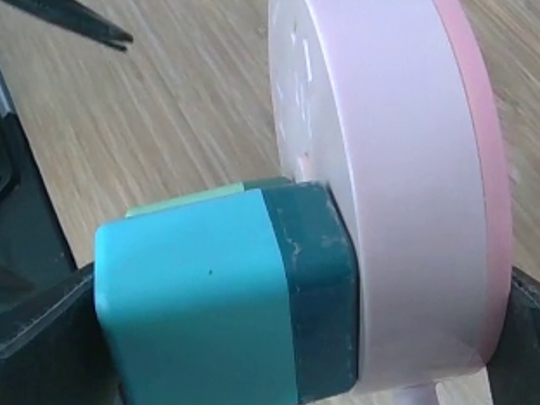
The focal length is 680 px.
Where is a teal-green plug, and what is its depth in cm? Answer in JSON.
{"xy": [225, 293], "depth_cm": 11.2}
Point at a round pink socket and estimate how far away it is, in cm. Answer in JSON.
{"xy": [379, 82], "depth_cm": 11.4}
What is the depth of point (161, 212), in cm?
12.6
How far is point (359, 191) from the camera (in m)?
0.110
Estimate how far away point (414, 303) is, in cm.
11.4
